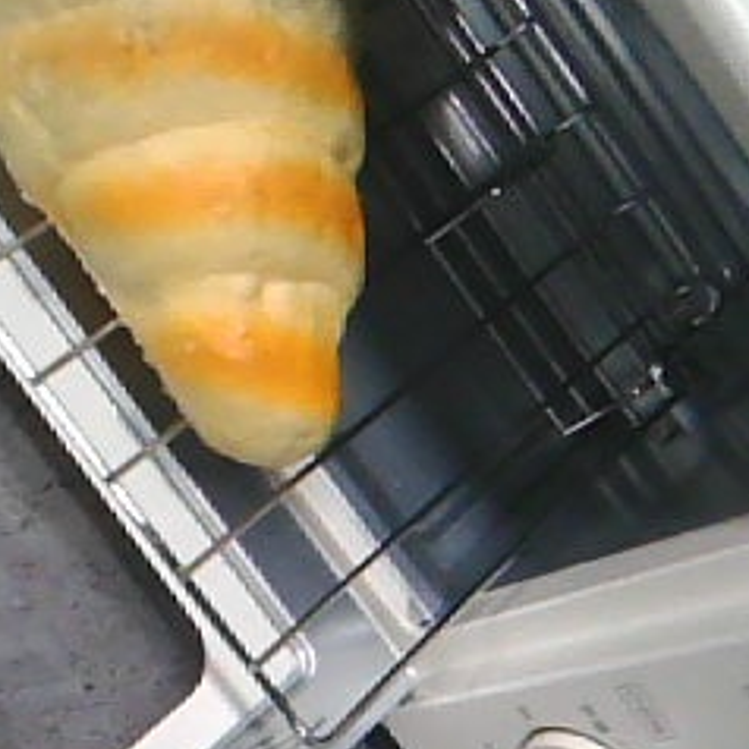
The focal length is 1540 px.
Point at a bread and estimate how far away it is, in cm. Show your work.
Position in the image: (143, 17)
Edges: (7, 163), (360, 163)
Size in the image = 360 - 7 = 353 px
True size ≈ 6.5 cm
Depth = focal length · true size / size in the image = 1540 · 6.5 / 353 = 28.4 cm
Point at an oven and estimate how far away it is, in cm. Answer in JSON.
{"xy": [744, 527], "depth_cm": 27.9}
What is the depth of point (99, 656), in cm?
36.2
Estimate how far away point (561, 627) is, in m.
0.312
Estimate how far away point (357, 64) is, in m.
0.289
